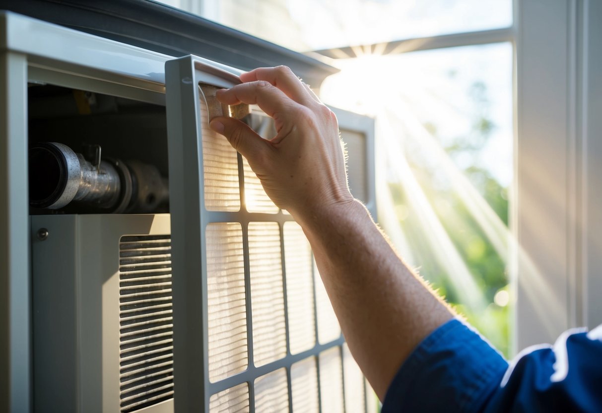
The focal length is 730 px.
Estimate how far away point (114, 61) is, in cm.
93.0
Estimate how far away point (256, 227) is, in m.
1.068
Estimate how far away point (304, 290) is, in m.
1.189
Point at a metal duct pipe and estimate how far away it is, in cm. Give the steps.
Location: (91, 181)
Edges: (30, 172), (167, 192)
Apparent span = √((167 - 30)² + (192 - 172)²) = 138 px
Physical span ≈ 20.0 cm
Distance = focal length · physical span / apparent span = 730 · 20.0 / 138 = 105.8 cm
